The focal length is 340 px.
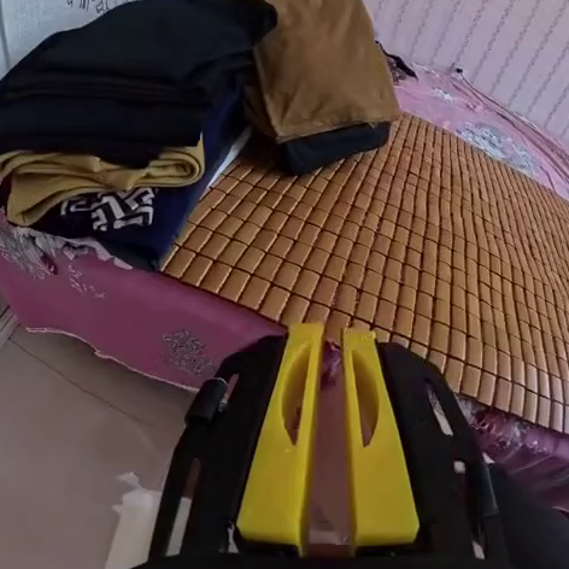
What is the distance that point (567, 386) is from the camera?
0.377 meters

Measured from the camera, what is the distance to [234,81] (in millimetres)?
436

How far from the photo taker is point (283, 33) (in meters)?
0.464

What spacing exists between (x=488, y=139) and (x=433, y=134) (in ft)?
1.225

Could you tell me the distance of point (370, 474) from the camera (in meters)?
0.065

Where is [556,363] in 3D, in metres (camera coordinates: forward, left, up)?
(0.402, -0.416, -0.113)

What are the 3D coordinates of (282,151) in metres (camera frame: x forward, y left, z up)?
(0.528, 0.007, 0.213)

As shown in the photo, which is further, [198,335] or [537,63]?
[537,63]

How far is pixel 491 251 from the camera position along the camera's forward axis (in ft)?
1.803

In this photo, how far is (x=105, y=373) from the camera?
0.854m

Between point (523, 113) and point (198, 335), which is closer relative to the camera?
point (198, 335)

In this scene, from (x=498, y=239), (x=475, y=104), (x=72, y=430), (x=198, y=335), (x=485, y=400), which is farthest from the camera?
(x=475, y=104)

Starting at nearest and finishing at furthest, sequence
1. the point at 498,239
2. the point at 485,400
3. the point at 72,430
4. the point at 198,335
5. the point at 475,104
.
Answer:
the point at 485,400 < the point at 198,335 < the point at 498,239 < the point at 72,430 < the point at 475,104

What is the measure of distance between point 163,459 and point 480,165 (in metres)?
1.139

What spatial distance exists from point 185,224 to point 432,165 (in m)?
0.580

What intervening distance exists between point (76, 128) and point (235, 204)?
0.832 ft

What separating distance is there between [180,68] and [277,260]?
25.5 centimetres

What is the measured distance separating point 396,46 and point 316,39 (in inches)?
69.94

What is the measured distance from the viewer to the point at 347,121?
0.515 m

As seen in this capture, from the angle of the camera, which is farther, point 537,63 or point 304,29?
point 537,63

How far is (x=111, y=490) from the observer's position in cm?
66.1

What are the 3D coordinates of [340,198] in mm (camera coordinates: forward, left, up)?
(549, -90, 143)

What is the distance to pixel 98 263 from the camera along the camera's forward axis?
418mm
